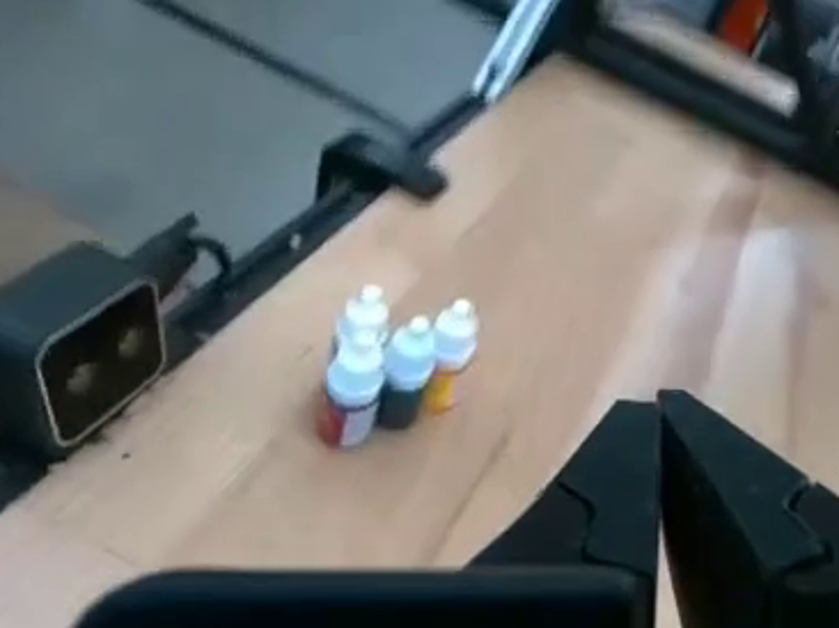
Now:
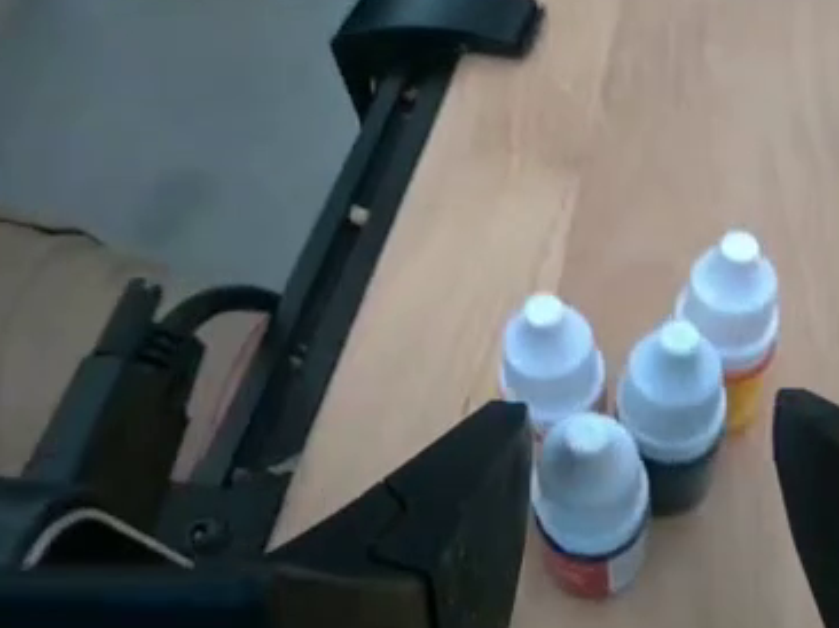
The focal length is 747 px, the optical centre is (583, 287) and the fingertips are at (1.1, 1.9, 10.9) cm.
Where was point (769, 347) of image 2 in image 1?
[464, 363]
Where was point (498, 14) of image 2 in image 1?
[423, 177]
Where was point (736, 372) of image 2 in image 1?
[445, 369]
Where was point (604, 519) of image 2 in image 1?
[357, 382]
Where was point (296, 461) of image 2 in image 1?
[210, 337]
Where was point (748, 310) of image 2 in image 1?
[459, 336]
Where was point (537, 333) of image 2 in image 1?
[363, 302]
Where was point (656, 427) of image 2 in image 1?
[397, 364]
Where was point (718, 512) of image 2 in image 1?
[412, 438]
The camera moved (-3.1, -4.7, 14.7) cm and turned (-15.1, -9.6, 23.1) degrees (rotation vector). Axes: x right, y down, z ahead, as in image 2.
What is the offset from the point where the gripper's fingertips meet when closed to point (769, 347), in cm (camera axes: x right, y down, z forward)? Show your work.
Match in image 1: (464, 363)
Lens distortion: small
Without the rotation = (464, 363) rotated by (15.1, 9.6, -23.1) degrees = (587, 185)
Parallax in x = 587 - 769 = -182 px
Pixels from centre = 587 - 583 = 4 px
Depth = (focal length * move right - pixels from centre * move ahead) / parallax = (747 * (-3.1) - 4 * 14.7) / (-182) = (-2315.7 - 58.8) / (-182) = -2374.5 / (-182) = 13.0 cm
Right of the camera = (x - centre x) * depth / focal length = (769 - 583) * 13.0 / 747 = 3.2 cm
Down from the camera = (y - centre y) * depth / focal length = (347 - 287) * 13.0 / 747 = 1.0 cm
Offset = (right, down, depth) - fingertips = (3.2, 1.0, 13.0) - (1.1, 1.9, 10.9) = (2.1, -0.9, 2.1) cm
If I closed now, would that point be between the fingertips? no
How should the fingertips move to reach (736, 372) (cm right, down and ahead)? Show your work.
Match in image 1: (445, 369)
Lens distortion: small
Without the rotation = (445, 369) rotated by (15.1, 9.6, -23.1) degrees = (572, 198)
Parallax in y = 198 - 372 = -174 px
Pixels from centre = 198 - 287 = -89 px
Depth = (focal length * move down - pixels from centre * move ahead) / parallax = (747 * (-4.7) - (-89) * 14.7) / (-174) = (-3510.9 - (-1308.3)) / (-174) = -2202.6 / (-174) = 12.7 cm
Right of the camera = (x - centre x) * depth / focal length = (736 - 583) * 12.7 / 747 = 2.6 cm
Down from the camera = (y - centre y) * depth / focal length = (372 - 287) * 12.7 / 747 = 1.4 cm
Offset = (right, down, depth) - fingertips = (2.6, 1.4, 12.7) - (1.1, 1.9, 10.9) = (1.5, -0.5, 1.8) cm
If I closed now, would that point be between the fingertips? no
